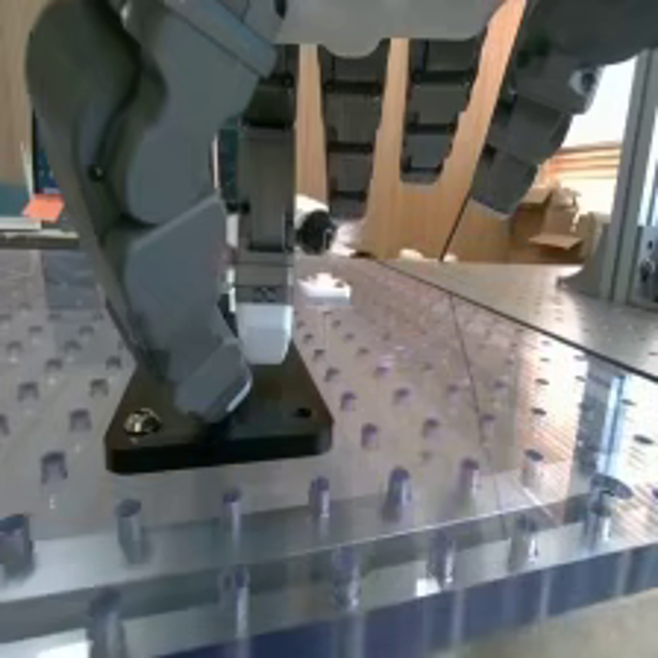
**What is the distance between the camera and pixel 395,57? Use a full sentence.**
Pixel 395,57 lies at roughly 268.6 cm from the camera.

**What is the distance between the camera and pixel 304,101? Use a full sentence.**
Pixel 304,101 lies at roughly 249.0 cm from the camera.

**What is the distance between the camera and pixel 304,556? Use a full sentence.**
Pixel 304,556 lies at roughly 9.1 cm from the camera.

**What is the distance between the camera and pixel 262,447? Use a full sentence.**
Pixel 262,447 lies at roughly 12.1 cm from the camera.

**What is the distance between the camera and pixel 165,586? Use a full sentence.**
Pixel 165,586 lies at roughly 8.3 cm from the camera.

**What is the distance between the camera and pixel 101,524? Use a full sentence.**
Pixel 101,524 lies at roughly 9.5 cm from the camera.

